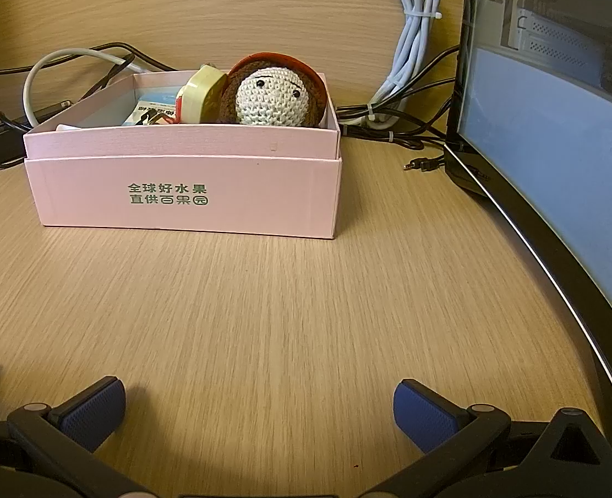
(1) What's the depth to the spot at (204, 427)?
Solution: Roughly 13.8 cm from the viewpoint.
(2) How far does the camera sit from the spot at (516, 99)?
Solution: 24.3 cm or so.
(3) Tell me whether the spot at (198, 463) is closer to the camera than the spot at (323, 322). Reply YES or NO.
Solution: YES.
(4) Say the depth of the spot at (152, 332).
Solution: 17.5 cm.
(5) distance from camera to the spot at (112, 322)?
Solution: Depth: 17.7 cm.
